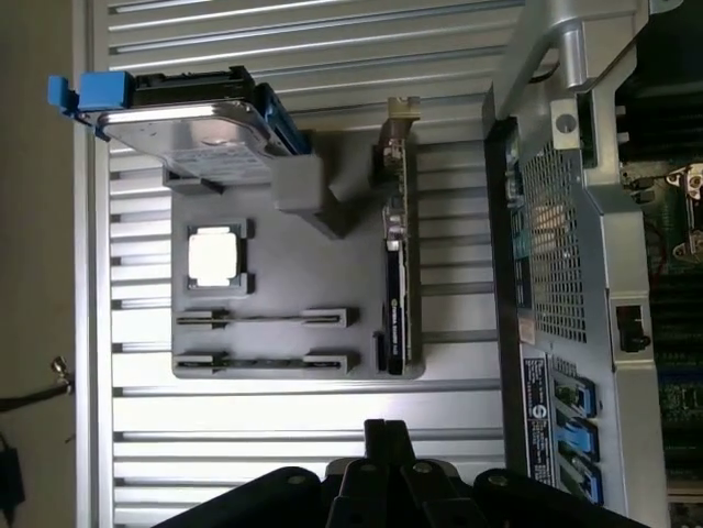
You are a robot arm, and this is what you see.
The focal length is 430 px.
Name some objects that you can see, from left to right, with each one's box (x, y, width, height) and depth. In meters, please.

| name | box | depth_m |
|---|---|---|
| gray plastic tray | [171, 133, 253, 247] | 0.371 |
| silver metal computer case | [483, 0, 200, 527] | 0.213 |

